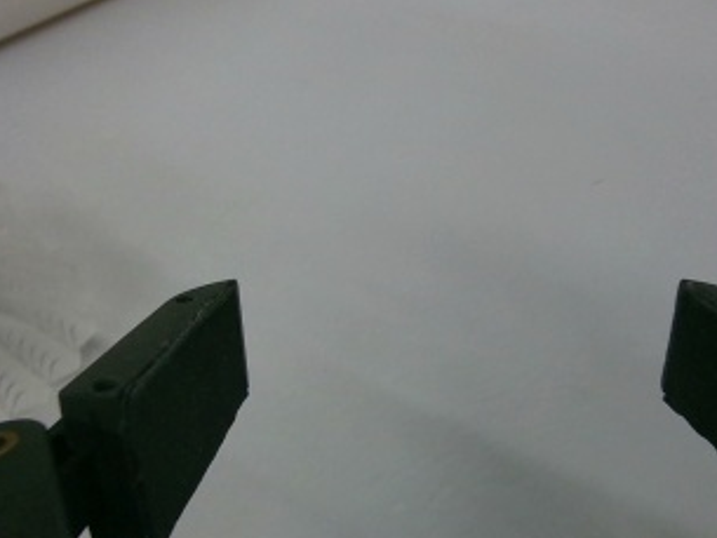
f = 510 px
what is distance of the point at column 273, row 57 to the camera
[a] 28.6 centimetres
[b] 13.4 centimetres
a
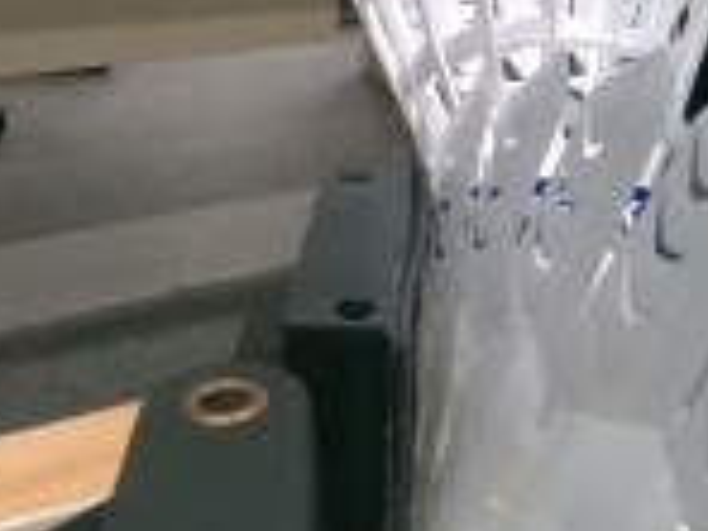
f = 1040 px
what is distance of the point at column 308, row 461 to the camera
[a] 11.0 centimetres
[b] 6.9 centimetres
b
